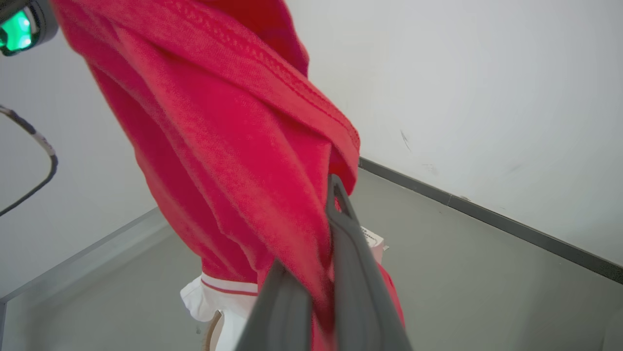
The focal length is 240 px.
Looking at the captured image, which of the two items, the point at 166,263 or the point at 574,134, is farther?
the point at 166,263

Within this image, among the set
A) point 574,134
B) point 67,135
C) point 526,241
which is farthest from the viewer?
point 526,241

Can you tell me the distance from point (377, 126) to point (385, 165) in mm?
141

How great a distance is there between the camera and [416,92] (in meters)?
0.592

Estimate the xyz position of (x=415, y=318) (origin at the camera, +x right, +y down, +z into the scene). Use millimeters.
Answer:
(218, 297, 496)

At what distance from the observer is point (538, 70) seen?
0.411 m

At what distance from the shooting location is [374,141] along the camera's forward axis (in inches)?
30.45

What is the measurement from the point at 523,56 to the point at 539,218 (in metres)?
0.370

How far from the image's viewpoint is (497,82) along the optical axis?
0.465m

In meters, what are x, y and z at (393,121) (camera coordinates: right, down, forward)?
(0.234, -0.150, 0.683)

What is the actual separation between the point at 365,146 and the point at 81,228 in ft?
2.764

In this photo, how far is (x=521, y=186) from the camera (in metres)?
0.537

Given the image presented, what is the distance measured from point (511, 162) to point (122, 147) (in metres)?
0.921

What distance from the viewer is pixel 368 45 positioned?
0.613 metres

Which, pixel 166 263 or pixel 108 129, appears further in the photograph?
pixel 166 263

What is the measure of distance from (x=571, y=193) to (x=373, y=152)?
1.567 ft

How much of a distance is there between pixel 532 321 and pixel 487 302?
0.084m

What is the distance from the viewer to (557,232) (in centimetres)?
53.2

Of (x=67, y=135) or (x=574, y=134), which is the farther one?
(x=67, y=135)

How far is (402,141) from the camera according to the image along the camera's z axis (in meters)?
0.700

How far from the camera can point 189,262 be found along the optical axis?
66.0 centimetres

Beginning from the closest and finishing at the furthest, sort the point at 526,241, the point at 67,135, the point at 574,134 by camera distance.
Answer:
the point at 574,134
the point at 67,135
the point at 526,241

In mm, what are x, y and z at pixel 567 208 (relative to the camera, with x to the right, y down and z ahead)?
(545, 73, 493)
